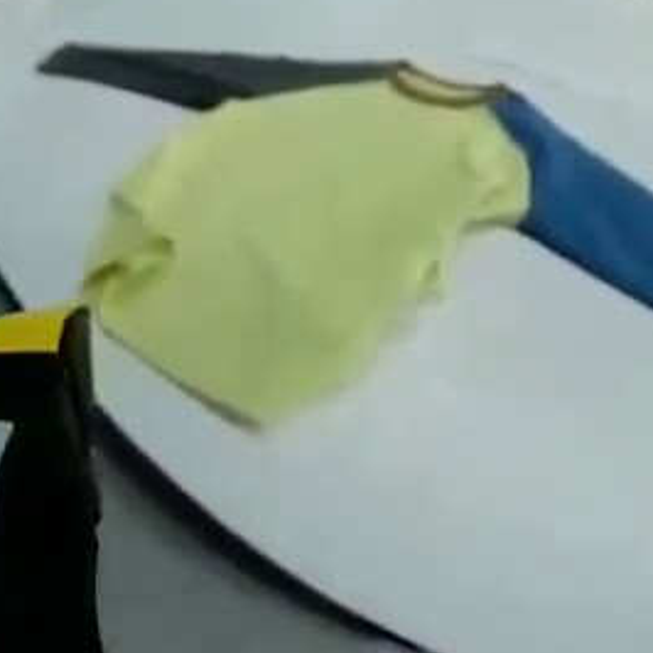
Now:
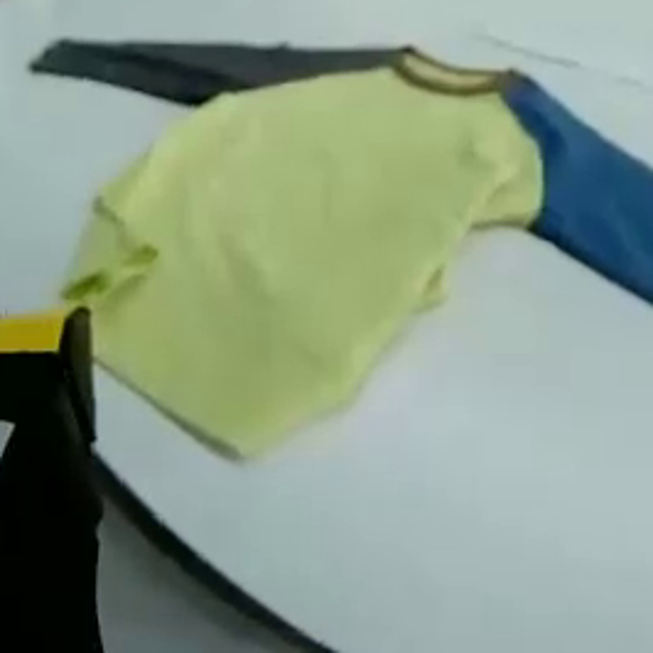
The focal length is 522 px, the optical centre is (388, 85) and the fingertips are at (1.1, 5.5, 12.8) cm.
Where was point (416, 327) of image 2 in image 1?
[418, 317]
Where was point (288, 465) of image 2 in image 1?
[301, 439]
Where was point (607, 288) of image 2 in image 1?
[594, 284]
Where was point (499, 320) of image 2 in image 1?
[493, 309]
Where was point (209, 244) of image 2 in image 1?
[222, 236]
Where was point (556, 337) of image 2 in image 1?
[546, 326]
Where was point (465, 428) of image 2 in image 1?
[465, 406]
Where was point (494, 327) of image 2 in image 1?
[489, 316]
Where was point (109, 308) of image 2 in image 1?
[128, 293]
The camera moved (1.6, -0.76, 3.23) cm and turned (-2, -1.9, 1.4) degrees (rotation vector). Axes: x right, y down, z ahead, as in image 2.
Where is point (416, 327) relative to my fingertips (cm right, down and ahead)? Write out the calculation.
Match in image 1: (418, 317)
Lens distortion: too large to triangulate
Estimated depth ≈ 28.3 cm
Right of the camera ≈ 1.6 cm
Down from the camera ≈ 14.3 cm
From the fingertips = (right, down, depth) - fingertips = (1.6, 14.3, 28.3) - (1.1, 5.5, 12.8) = (0.5, 8.8, 15.5) cm
If I closed now, would that point be between the fingertips? no
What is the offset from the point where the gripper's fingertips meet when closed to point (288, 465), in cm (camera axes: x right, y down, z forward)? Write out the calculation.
Match in image 1: (301, 439)
Lens distortion: too large to triangulate
Estimated depth ≈ 20.4 cm
Right of the camera ≈ -4.9 cm
Down from the camera ≈ 18.8 cm
From the fingertips = (right, down, depth) - fingertips = (-4.9, 18.8, 20.4) - (1.1, 5.5, 12.8) = (-6.0, 13.3, 7.6) cm
If I closed now, would that point be between the fingertips? no
